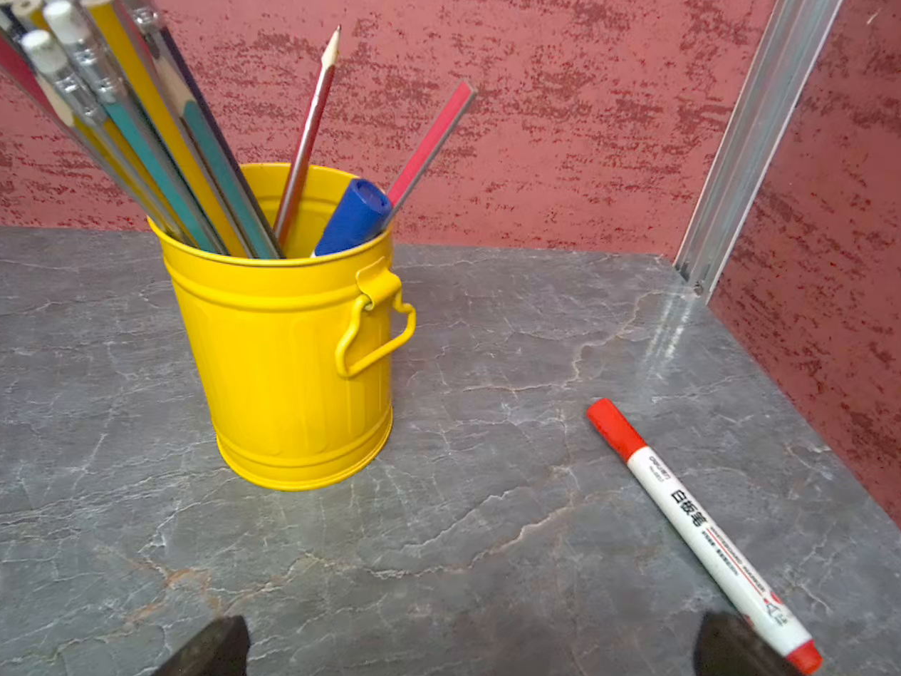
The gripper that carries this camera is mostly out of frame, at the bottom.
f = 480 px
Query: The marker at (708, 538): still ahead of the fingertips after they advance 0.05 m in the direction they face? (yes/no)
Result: yes
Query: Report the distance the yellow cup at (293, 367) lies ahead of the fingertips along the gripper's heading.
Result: 10.8 cm
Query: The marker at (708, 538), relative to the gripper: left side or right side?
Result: right
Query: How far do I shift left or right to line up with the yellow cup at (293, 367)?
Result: 6.9 cm left
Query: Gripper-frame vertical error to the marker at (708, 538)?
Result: 7.5 cm down
